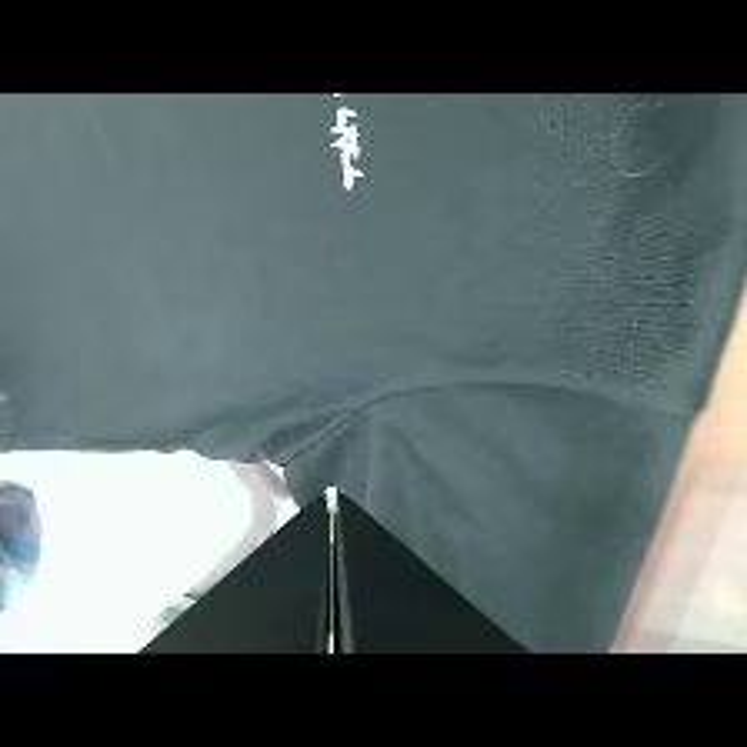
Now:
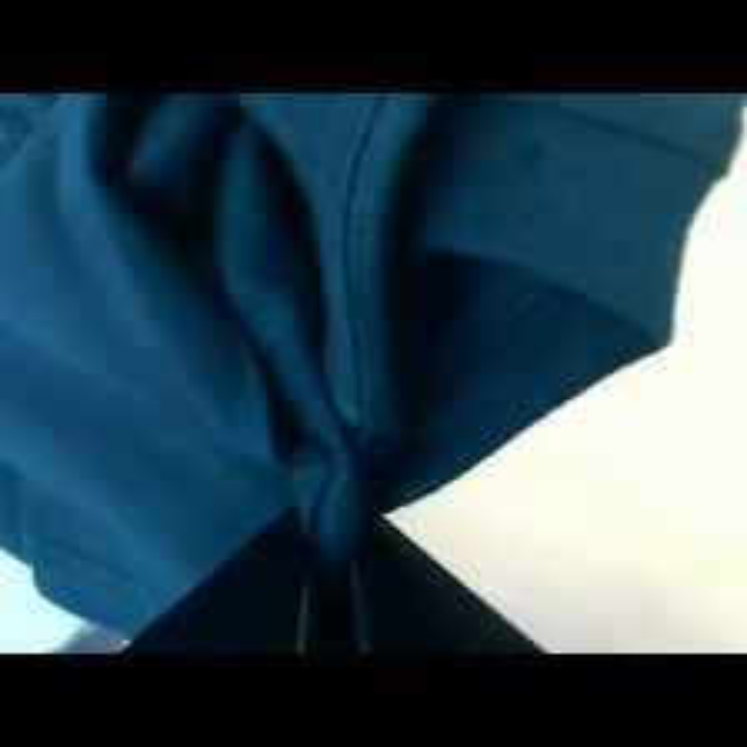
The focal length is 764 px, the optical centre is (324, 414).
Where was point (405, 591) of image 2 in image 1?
on the gripper
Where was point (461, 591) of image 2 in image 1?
on the gripper
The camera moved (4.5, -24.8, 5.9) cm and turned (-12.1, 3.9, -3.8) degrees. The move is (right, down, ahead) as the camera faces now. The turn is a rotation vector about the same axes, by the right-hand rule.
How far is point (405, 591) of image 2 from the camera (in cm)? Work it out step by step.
Match in image 1: it moves with the camera, so can't triangulate
Depth by eye ≈ 11.5 cm
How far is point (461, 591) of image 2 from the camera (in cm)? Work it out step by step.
Match in image 1: it moves with the camera, so can't triangulate
Depth by eye ≈ 11.5 cm
